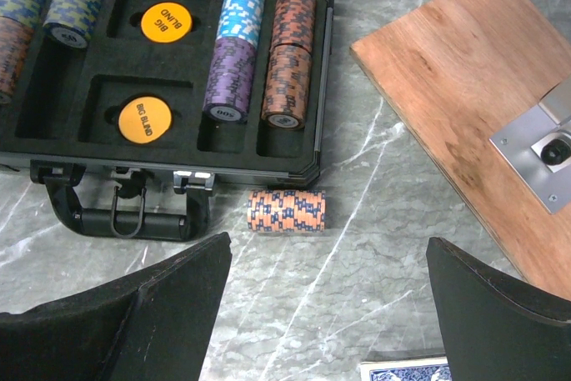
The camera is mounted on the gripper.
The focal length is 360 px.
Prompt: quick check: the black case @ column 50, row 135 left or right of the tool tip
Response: Left

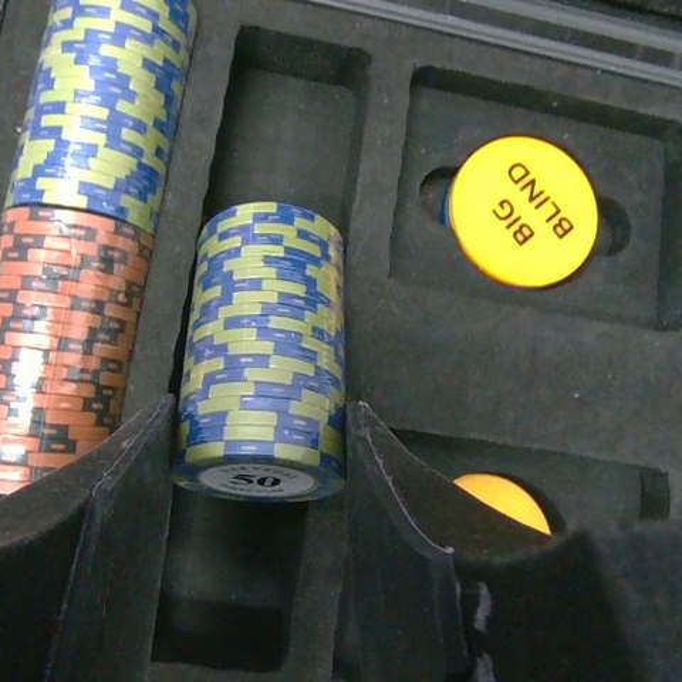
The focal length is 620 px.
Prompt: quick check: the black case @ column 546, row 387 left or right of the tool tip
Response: Right

